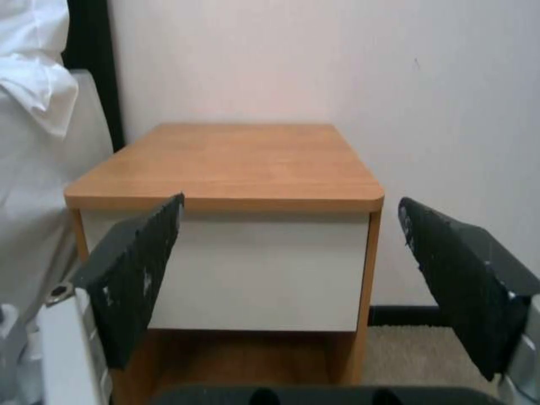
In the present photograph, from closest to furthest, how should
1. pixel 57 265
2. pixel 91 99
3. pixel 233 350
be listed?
pixel 57 265 → pixel 91 99 → pixel 233 350

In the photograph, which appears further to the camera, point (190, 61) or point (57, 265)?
point (190, 61)

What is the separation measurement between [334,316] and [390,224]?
38.5cm

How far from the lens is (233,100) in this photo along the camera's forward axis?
609mm

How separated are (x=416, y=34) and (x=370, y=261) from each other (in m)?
0.42

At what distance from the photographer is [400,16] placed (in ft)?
1.82

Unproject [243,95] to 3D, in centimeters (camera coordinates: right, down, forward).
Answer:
(-5.7, -17.4, 60.6)

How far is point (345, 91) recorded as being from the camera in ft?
1.96

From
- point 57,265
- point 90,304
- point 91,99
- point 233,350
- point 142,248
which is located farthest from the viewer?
point 233,350

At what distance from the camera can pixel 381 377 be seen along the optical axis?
0.66 meters

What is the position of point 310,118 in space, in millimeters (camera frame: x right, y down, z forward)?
(93, -138, 616)

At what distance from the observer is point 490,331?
2.88 inches

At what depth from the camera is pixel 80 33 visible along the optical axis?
1.712ft

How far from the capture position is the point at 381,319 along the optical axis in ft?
2.51

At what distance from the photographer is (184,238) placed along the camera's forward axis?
342mm

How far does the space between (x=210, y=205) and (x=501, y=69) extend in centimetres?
66.3

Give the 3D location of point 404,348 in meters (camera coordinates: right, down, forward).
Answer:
(0.362, 0.298, 0.718)

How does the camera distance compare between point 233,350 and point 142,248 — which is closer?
point 142,248

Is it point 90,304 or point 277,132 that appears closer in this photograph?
point 90,304

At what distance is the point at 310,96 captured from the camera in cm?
60.3

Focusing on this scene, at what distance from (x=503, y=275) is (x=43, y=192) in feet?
1.56

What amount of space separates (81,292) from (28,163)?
1.294ft

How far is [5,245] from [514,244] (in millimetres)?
1025
